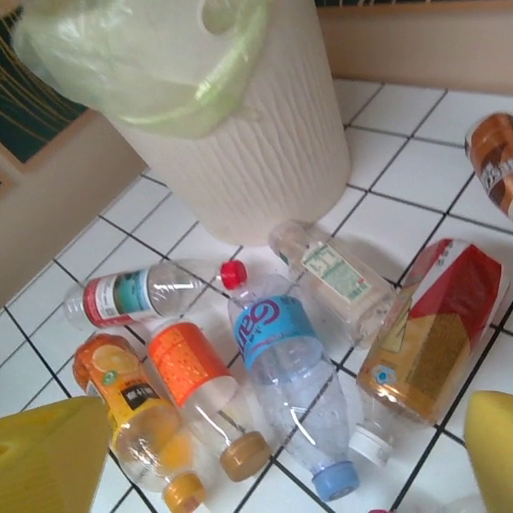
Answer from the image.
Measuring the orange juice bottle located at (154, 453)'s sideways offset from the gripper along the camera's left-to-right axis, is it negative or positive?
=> negative
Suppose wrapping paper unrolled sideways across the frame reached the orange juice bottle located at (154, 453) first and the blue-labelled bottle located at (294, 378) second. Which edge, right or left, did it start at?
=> left
